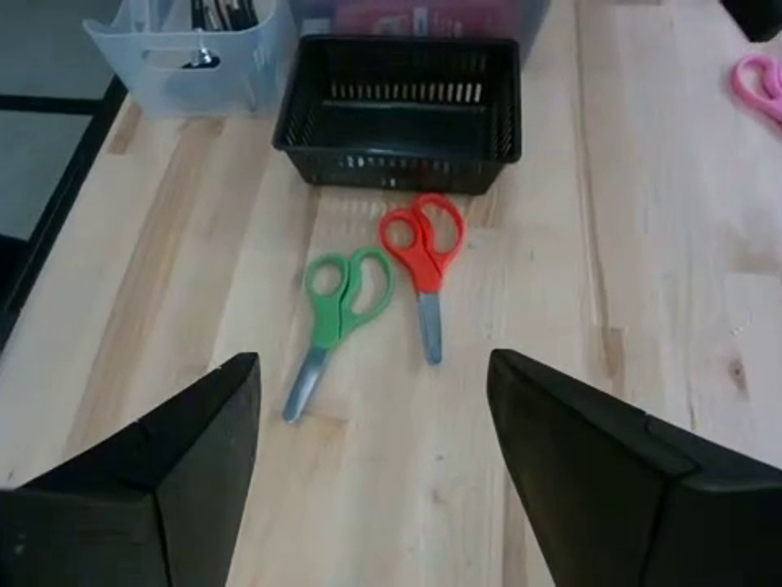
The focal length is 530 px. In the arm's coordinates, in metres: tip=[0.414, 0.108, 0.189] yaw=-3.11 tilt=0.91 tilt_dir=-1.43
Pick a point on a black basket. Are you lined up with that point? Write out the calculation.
Black basket: at (399, 90)
Going straight down, the gripper lands at: (409, 516)
Offset right in the picture ≈ 0.015 m
Offset up in the picture ≈ 0.301 m
Picture right, in the arm's axes = (cos(yaw), sin(yaw)) = (cos(-3.11), sin(-3.11)) = (-1.000, -0.032)
Picture up, in the arm's axes = (-sin(yaw), cos(yaw)) = (0.032, -1.000)
Move = offset right × picture right + offset up × picture up = 0.015 × (-1.000, -0.032) + 0.301 × (0.032, -1.000) = (-0.005, -0.301) m
Goal = tip + move = (0.414, 0.108) + (-0.005, -0.301) = (0.409, -0.193) m
Length of the move = √((-0.005)² + (-0.301)²) = 0.301 m
Lined up (within 0.02 m)? 0.301 ≥ 0.02, so no
